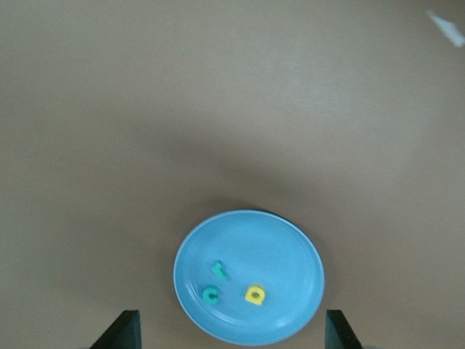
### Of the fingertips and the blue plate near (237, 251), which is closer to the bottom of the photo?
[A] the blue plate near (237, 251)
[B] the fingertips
B

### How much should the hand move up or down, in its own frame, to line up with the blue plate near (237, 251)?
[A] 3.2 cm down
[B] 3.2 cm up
A

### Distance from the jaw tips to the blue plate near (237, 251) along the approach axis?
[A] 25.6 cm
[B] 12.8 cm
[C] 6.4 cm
A

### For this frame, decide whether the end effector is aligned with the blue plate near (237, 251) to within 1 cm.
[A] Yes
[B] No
B

